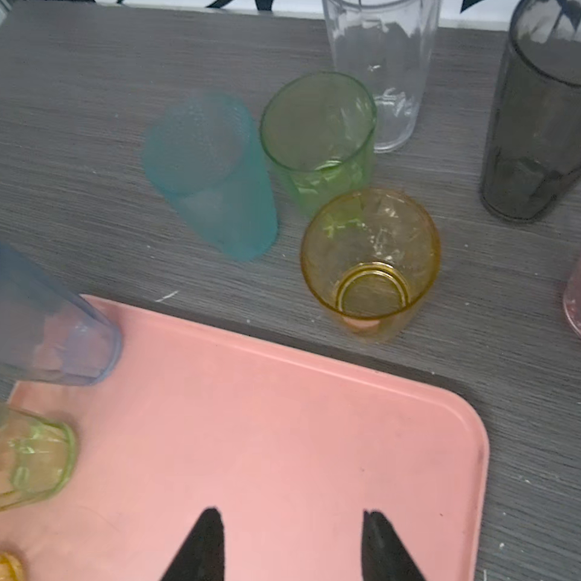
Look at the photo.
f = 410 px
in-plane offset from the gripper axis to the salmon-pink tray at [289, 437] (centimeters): left: 0.4 / down: 13.6
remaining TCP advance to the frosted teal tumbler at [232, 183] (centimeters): 20.3
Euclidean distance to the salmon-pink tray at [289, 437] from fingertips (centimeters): 21.4
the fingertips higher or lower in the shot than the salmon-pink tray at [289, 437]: lower
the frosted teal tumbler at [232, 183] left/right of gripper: left
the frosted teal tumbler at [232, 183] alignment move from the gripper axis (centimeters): left: 3.9 / up: 3.2
